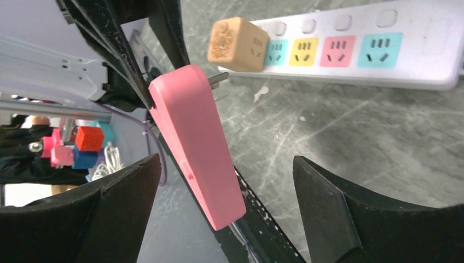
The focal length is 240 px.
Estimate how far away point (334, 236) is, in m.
0.087
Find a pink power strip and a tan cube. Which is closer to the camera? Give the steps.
Pink power strip: pixel (186, 115), depth ≈ 14.1 cm
Tan cube: pixel (239, 40), depth ≈ 28.9 cm
Compare the depths: 14.1 < 28.9
Closer: pink power strip
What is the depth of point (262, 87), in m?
0.367
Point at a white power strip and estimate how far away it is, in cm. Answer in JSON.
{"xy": [389, 44], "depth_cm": 22.5}
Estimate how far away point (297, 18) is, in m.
0.297
